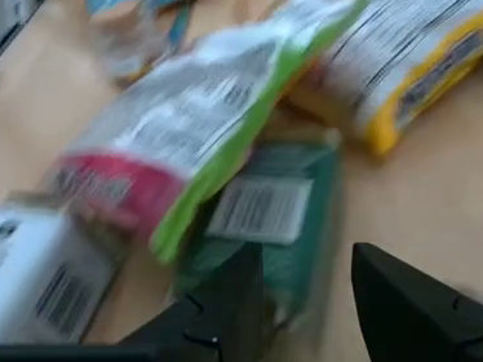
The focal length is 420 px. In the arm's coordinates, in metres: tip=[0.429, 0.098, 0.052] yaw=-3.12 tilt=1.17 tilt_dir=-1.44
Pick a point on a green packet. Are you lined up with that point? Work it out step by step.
Green packet: at (270, 216)
Spot straight below the gripper: (313, 282)
Offset right in the image ≈ -0.012 m
Offset up in the image ≈ 0.021 m
Image right, in the arm's axes = (cos(yaw), sin(yaw)) = (cos(-3.12), sin(-3.12)) = (-1.000, -0.022)
Image up, in the arm's axes = (-sin(yaw), cos(yaw)) = (0.022, -1.000)
Move = offset right * image right + offset up * image up = -0.012 * (-1.000, -0.022) + 0.021 * (0.022, -1.000) = (0.012, -0.021) m
Target = tip + move = (0.429, 0.098) + (0.012, -0.021) = (0.441, 0.077) m
Length of the move = sqrt(0.012^2 + (-0.021)^2) = 0.024 m
Lined up (within 0.02 m)? 0.024 >= 0.02, so no
